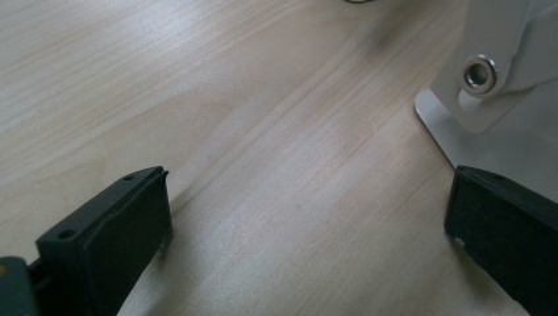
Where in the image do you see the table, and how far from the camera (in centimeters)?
[230,99], 12.4 centimeters

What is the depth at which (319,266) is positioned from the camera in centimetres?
9.4

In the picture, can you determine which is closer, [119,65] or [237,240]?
[237,240]

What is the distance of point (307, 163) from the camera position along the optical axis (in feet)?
0.364

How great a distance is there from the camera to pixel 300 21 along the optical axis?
14.6cm

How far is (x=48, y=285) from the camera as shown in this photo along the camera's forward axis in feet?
0.170

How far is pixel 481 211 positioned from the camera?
0.074m

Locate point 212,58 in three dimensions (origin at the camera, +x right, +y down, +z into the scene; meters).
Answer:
(-0.031, -0.047, 0.134)

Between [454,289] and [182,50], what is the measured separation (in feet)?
0.480

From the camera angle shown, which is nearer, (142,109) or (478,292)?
(478,292)

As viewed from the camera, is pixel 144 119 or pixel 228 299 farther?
pixel 144 119

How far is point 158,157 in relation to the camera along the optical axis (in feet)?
0.366

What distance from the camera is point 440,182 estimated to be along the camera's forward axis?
0.355 feet

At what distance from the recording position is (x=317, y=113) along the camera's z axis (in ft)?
0.398

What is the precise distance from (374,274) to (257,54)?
0.106 m

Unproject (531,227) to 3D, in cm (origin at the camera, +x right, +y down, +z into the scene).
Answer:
(5.5, 1.5, 6.1)

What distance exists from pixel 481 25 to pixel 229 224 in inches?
3.53

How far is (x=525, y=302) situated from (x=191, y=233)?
9.3 cm
